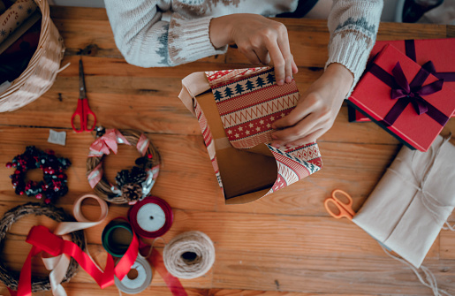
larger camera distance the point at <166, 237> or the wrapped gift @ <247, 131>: the point at <166, 237>
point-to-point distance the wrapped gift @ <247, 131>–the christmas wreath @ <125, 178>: 0.26 metres
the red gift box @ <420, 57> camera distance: 0.66 metres
